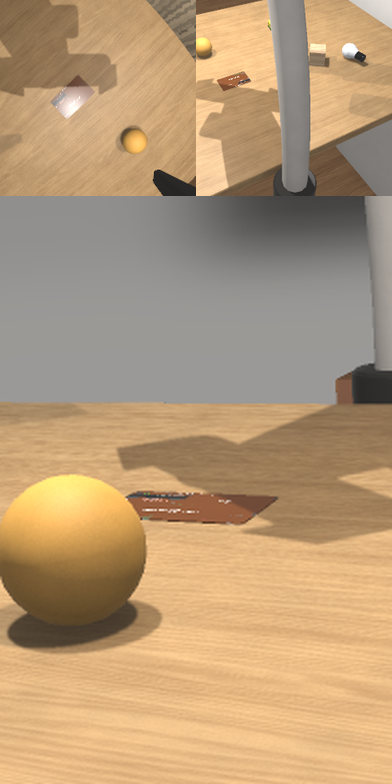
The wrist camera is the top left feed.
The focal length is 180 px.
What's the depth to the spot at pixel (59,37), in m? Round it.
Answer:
Looks like 0.38 meters.
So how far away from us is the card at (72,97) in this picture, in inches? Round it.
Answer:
Looks like 15 inches.
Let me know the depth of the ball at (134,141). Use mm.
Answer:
Estimated at 367 millimeters.
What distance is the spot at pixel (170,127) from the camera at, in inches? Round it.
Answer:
Approximately 17 inches.
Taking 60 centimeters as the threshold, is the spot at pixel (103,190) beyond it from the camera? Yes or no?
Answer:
No
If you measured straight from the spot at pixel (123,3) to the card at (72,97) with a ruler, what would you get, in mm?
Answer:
They're about 258 millimeters apart.
